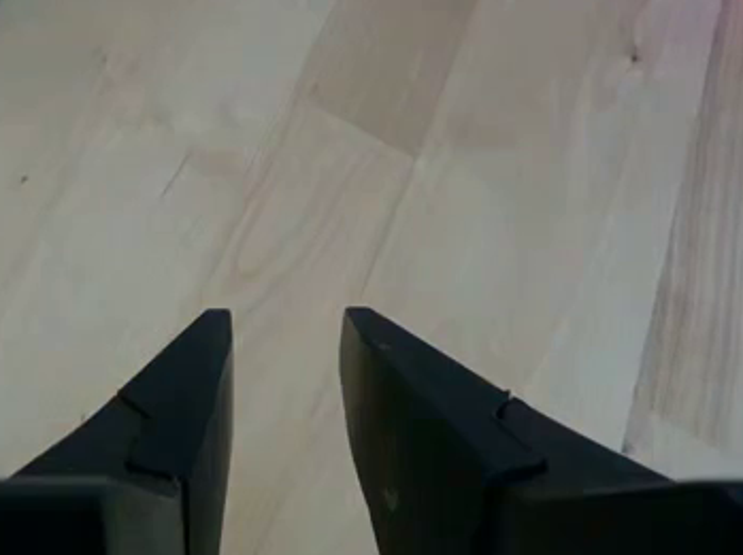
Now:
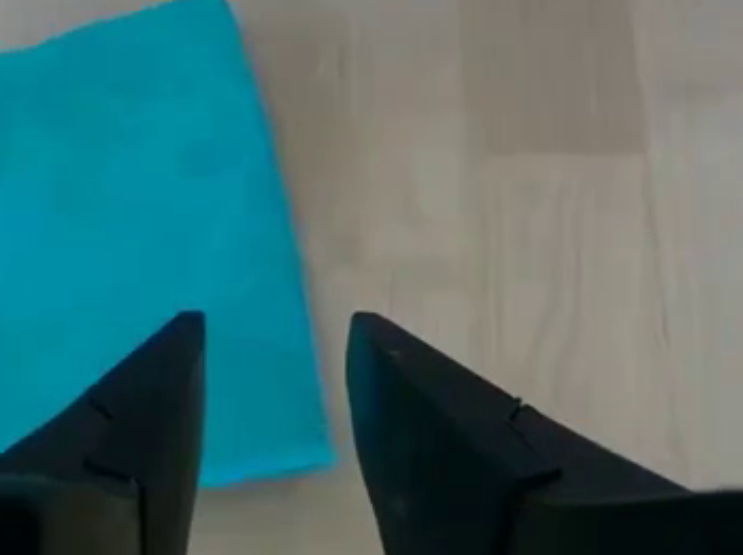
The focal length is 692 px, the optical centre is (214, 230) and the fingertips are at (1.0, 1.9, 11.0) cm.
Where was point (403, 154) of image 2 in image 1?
[240, 60]
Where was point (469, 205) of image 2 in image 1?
[273, 130]
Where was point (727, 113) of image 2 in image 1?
[480, 161]
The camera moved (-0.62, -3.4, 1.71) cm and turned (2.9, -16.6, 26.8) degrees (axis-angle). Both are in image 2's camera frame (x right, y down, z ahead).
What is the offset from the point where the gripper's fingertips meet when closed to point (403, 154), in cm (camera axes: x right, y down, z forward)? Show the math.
In image 1: (240, 60)
Lens distortion: small
Corrected for the turn = (240, 60) rotated by (-2.9, 16.6, -26.8) degrees = (364, 50)
Shift in y = 50 − 154 = -104 px
Pixels from centre = 50 − 230 = -180 px
Depth = (focal length × move down − pixels from centre × move ahead) / shift = (692 × (-3.4) − (-180) × 1.71) / (-104) = (-2352.8 − (-307.8)) / (-104) = -2045 / (-104) = 19.7 cm
Right of the camera = (x − centre x) × depth / focal length = (403 − 214) × 19.7 / 692 = 5.4 cm
Down from the camera = (y − centre y) × depth / focal length = (154 − 230) × 19.7 / 692 = -2.2 cm
Offset = (right, down, depth) − fingertips = (5.4, -2.2, 19.7) − (1.0, 1.9, 11.0) = (4.4, -4.1, 8.7) cm
Between the fingers? no
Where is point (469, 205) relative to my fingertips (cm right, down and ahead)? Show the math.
In image 1: (273, 130)
Lens distortion: small
Corrected for the turn = (273, 130) rotated by (-2.9, 16.6, -26.8) degrees = (429, 95)
Shift in y = 95 − 205 = -110 px
Pixels from centre = 95 − 230 = -135 px
Depth = (focal length × move down − pixels from centre × move ahead) / shift = (692 × (-3.4) − (-135) × 1.71) / (-110) = (-2352.8 − (-230.85)) / (-110) = -2121.95 / (-110) = 19.3 cm
Right of the camera = (x − centre x) × depth / focal length = (469 − 214) × 19.3 / 692 = 7.1 cm
Down from the camera = (y − centre y) × depth / focal length = (205 − 230) × 19.3 / 692 = -0.7 cm
Offset = (right, down, depth) − fingertips = (7.1, -0.7, 19.3) − (1.0, 1.9, 11.0) = (6.1, -2.6, 8.3) cm
Between the fingers? no
